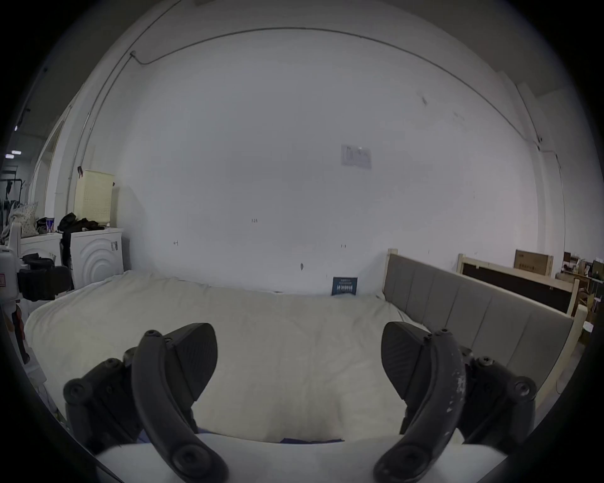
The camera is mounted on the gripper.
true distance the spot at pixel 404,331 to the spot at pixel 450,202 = 1.707 m.
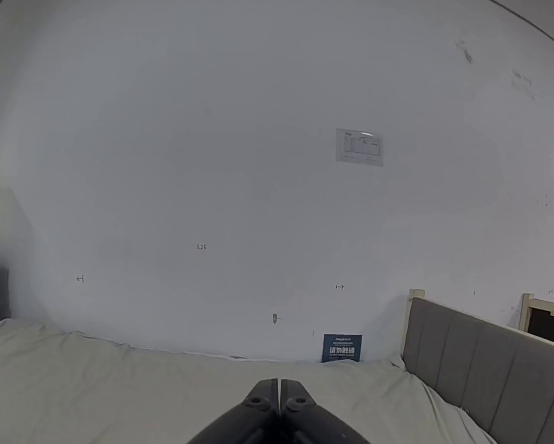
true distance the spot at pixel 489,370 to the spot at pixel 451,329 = 0.237 m.
